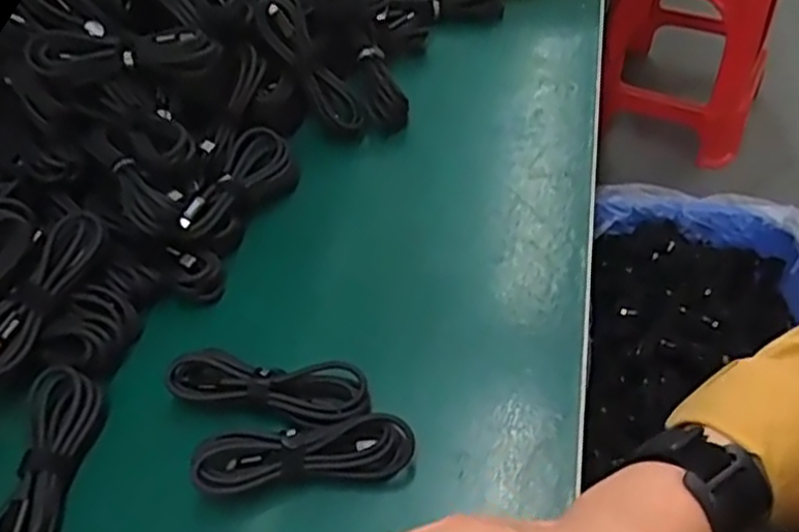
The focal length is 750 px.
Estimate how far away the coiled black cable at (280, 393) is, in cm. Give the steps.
Edge pixels: (167, 378), (369, 399)
Real span ≈ 11.4 cm
Span in the image = √((369 − 167)² + (399 − 378)²) = 203 px
Depth = focal length × real span ÷ span in the image = 750 × 11.4 ÷ 203 = 42.1 cm
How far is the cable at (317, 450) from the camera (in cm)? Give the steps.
Edge pixels: (191, 474), (416, 443)
Real span ≈ 12.1 cm
Span in the image = √((416 − 191)² + (474 − 443)²) = 227 px
Depth = focal length × real span ÷ span in the image = 750 × 12.1 ÷ 227 = 40.0 cm
